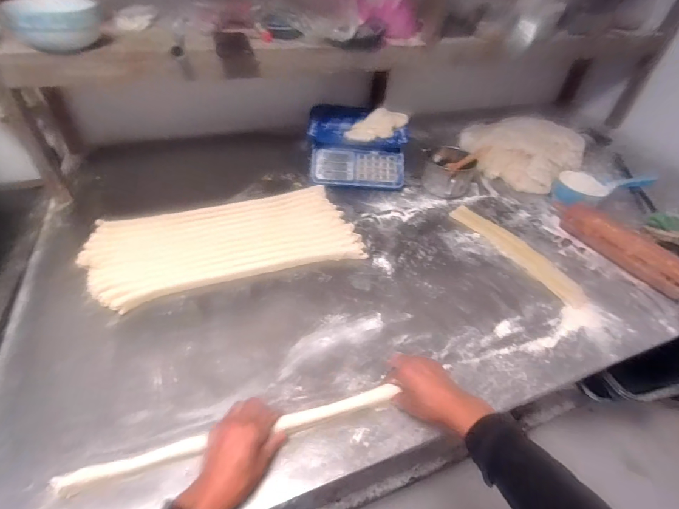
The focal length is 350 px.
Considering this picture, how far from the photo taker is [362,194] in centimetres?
100.6

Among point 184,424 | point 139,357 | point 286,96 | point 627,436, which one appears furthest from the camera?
point 627,436

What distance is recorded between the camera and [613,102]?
5.068ft

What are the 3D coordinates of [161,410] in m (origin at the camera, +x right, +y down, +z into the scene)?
(-0.275, 0.241, 0.542)

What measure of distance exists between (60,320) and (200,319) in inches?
9.37

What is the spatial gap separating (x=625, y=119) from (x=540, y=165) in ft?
2.55

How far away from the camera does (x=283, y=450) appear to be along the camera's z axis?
0.50 metres

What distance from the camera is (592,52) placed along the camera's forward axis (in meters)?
1.53

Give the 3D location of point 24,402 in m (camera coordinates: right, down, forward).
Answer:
(-0.473, 0.222, 0.527)

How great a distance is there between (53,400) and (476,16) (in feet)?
4.42

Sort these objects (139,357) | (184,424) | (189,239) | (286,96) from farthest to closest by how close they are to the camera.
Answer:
(286,96) > (189,239) > (139,357) > (184,424)

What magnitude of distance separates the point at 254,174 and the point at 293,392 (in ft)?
2.81

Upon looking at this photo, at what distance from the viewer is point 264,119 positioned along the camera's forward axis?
45.13 inches

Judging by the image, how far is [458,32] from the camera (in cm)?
108.0

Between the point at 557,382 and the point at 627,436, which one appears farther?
the point at 627,436

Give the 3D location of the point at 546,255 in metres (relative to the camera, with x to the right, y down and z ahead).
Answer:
(0.515, 0.002, 0.873)

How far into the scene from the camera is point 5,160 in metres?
1.25

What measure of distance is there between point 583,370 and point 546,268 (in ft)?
0.89

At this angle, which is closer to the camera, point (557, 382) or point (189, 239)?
point (557, 382)

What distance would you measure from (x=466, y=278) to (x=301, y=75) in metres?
0.72

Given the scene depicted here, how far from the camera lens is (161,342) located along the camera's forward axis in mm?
625

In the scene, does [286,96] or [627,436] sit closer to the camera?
[286,96]

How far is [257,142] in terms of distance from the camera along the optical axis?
1.19 metres
